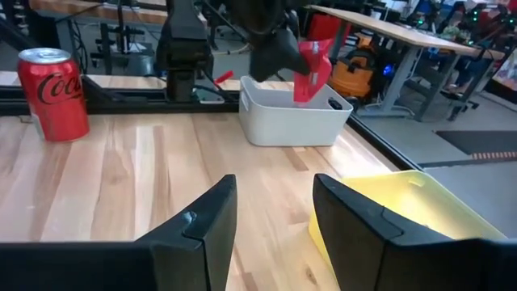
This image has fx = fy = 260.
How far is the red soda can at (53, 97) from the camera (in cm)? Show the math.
Real size ≈ 12.7 cm
Edge pixels: (43, 47), (62, 141)
Size in the image = √((62 - 43)² + (141 - 47)²) = 96 px
Depth = focal length × real size / size in the image = 260 × 12.7 / 96 = 34.4 cm
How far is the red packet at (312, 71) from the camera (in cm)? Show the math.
Real size ≈ 9.0 cm
Edge pixels: (311, 98), (314, 41)
Size in the image = √((314 - 311)² + (98 - 41)²) = 57 px
Depth = focal length × real size / size in the image = 260 × 9.0 / 57 = 41.1 cm
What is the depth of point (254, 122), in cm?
44.6
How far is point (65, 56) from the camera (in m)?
0.34
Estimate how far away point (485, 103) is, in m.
3.95
